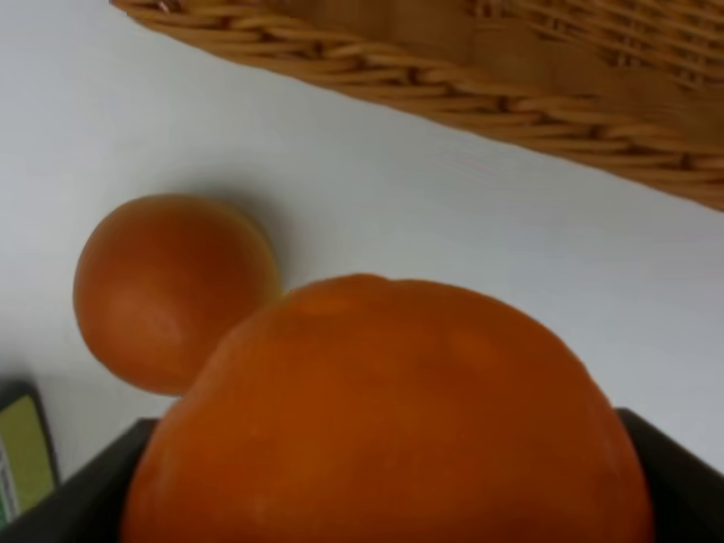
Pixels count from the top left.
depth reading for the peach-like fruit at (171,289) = 20.2 centimetres.
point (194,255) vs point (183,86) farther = Point (183,86).
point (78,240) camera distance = 25.6 centimetres.
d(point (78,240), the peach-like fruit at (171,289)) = 7.5 centimetres.
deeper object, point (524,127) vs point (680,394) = Point (680,394).
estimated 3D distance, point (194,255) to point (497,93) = 9.9 centimetres.
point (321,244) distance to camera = 25.4 centimetres.
